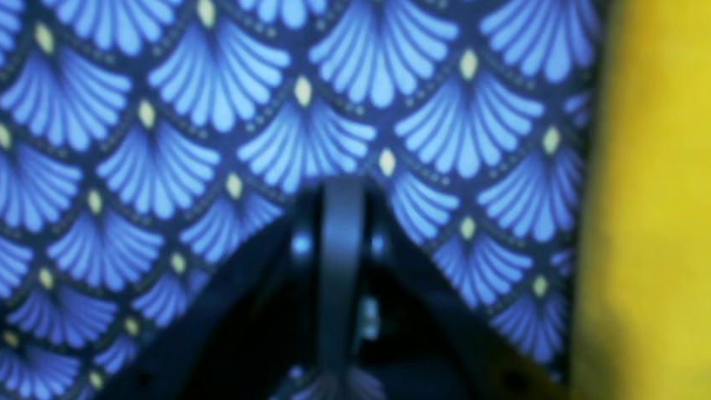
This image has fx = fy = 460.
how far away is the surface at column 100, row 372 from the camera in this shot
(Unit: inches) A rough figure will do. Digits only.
5
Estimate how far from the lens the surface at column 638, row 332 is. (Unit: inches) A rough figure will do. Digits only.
5
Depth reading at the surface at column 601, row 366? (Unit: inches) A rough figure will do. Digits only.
5
